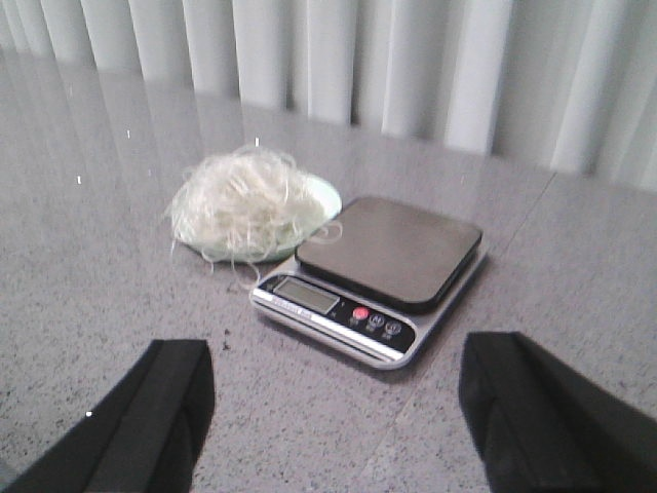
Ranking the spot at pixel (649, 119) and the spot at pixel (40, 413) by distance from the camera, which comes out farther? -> spot at pixel (649, 119)
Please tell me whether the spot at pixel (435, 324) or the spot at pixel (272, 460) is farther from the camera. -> spot at pixel (435, 324)
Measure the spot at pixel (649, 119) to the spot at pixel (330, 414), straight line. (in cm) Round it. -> 56
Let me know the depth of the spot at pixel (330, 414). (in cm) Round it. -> 35
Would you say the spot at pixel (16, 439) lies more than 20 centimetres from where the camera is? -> yep
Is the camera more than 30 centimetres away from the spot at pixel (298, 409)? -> yep
